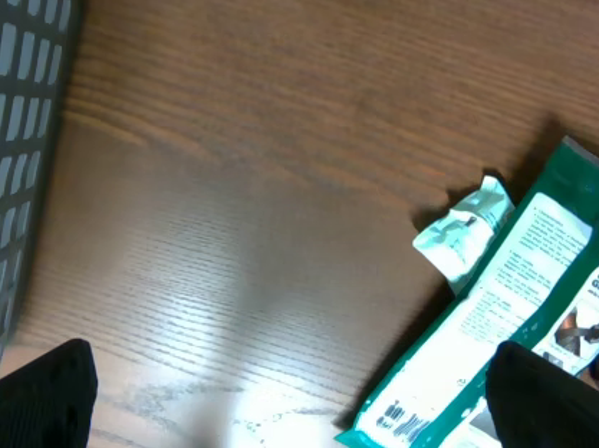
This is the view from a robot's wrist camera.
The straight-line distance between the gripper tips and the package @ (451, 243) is 0.290 meters.
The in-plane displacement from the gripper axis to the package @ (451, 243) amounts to 0.127 meters right and 0.113 meters down.
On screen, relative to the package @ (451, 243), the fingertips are lower.
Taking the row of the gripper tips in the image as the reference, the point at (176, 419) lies below it.
